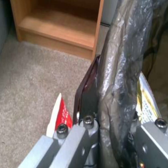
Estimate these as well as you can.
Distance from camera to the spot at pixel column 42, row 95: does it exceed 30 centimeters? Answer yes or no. Yes.
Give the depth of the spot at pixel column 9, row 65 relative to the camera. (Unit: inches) 24.1
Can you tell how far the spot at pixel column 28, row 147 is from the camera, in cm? 44.8
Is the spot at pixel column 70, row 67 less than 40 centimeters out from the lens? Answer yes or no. No.
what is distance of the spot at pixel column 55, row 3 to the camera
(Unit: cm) 82.7
